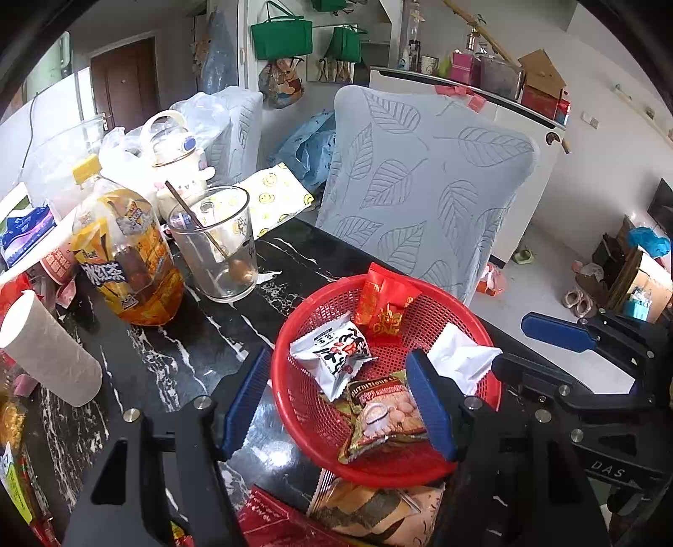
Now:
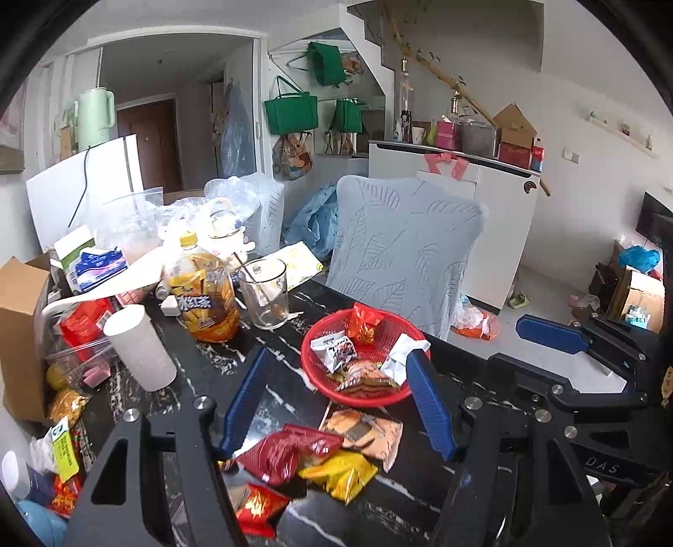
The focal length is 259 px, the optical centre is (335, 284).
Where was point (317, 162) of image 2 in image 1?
[310, 89]
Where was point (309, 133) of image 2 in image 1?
[301, 59]
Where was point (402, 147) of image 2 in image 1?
[409, 76]
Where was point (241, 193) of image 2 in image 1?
[205, 108]
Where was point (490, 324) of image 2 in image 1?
[495, 278]
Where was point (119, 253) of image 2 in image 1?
[45, 209]
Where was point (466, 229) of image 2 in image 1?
[511, 168]
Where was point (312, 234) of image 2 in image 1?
[301, 165]
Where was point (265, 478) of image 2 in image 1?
out of view
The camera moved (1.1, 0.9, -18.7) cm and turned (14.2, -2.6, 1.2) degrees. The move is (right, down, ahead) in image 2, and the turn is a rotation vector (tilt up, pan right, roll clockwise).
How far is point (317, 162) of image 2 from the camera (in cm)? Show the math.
Same point in image 1: (310, 89)
Lens distortion: too large to triangulate
Depth by eye ≈ 216.2 cm
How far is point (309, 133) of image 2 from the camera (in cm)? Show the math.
Same point in image 1: (301, 59)
Lens distortion: too large to triangulate
Depth by eye ≈ 198.2 cm
